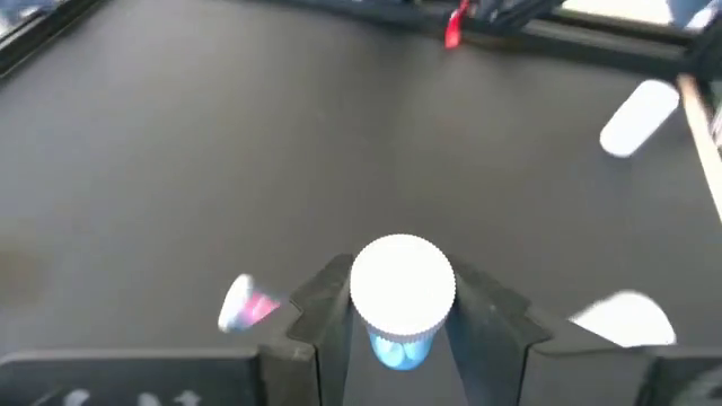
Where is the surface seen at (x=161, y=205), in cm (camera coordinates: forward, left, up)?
(29.6, 16.5, 0.0)

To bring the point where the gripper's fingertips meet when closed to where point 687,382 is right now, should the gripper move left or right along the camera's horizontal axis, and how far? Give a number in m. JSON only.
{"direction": "right", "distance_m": 0.022}

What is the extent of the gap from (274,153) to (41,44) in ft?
1.033

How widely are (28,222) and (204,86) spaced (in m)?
0.192

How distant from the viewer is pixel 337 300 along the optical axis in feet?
0.249

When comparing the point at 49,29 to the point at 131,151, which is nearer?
the point at 131,151

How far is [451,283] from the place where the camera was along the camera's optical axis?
8.9cm

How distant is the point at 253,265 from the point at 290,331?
22.1 cm

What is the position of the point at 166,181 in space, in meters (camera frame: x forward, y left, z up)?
(0.310, 0.169, 0.022)

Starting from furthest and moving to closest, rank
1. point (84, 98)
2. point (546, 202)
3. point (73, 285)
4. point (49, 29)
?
point (49, 29) → point (84, 98) → point (546, 202) → point (73, 285)

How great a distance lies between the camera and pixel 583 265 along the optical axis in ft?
0.925

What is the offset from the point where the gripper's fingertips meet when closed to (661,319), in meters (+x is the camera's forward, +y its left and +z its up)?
(0.089, -0.154, -0.043)

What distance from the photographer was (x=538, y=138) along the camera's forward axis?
0.354 m

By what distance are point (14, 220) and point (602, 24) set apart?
2.062 ft

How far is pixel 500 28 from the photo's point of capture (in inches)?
16.83

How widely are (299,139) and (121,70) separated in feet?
0.716

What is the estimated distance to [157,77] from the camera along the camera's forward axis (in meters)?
0.380

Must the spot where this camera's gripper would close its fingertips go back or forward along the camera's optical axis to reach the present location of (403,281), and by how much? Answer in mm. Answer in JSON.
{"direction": "back", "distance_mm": 19}

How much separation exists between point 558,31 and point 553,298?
0.331m

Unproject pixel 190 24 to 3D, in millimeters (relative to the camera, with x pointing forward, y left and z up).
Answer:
(433, 209, 218)

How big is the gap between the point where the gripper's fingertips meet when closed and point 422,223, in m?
0.191

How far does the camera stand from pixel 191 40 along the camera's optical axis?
41.6cm

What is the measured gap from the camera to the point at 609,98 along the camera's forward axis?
1.280 ft

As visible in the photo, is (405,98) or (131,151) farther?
(405,98)

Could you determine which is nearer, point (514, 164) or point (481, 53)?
point (514, 164)

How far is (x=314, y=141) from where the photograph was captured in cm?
34.0

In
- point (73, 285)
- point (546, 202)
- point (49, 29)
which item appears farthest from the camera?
point (49, 29)
